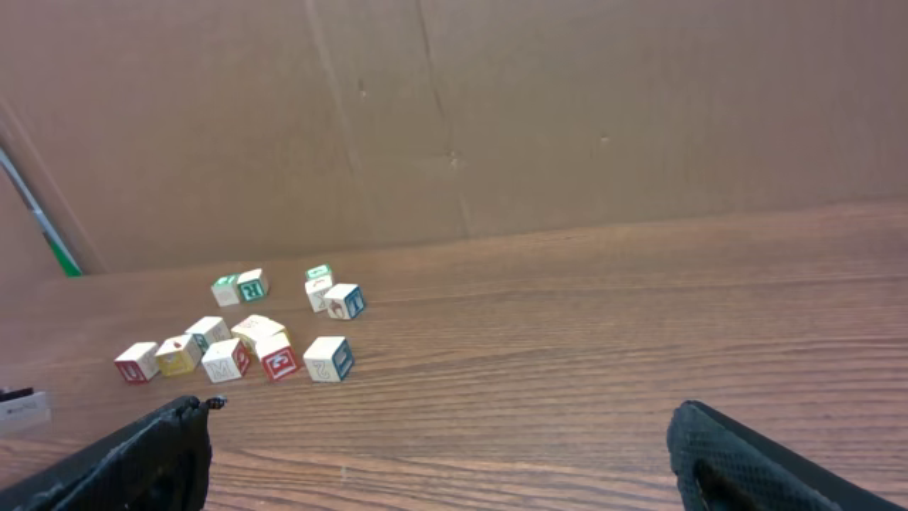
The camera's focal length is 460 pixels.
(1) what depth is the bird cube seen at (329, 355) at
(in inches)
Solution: It's 16 inches away.
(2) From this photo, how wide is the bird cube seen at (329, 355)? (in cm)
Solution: Best guess: 4 centimeters.
